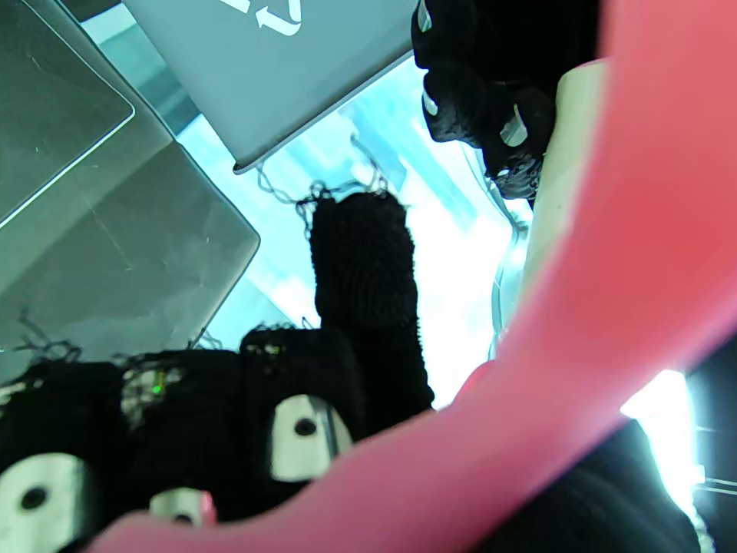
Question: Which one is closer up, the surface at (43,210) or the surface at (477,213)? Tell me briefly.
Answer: Should be the surface at (43,210).

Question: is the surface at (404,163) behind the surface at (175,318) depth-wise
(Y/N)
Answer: Y.

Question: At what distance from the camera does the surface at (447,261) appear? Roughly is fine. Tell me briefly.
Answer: Close to 89 cm.

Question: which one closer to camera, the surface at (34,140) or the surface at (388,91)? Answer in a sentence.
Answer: Pretty sure it's the surface at (34,140).

